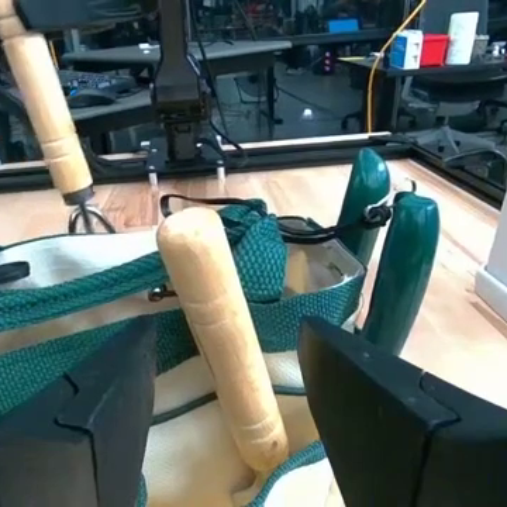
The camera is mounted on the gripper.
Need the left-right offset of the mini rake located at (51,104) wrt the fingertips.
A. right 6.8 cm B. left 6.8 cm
B.

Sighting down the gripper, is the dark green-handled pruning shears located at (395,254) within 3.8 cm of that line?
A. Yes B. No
B.

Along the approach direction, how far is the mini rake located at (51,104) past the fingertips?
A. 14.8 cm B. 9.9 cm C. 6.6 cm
B.

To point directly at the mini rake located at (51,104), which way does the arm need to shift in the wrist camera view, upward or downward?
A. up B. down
A.

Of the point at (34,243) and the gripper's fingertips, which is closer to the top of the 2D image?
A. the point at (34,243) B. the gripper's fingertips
A.

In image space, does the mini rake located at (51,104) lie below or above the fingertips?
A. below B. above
B.

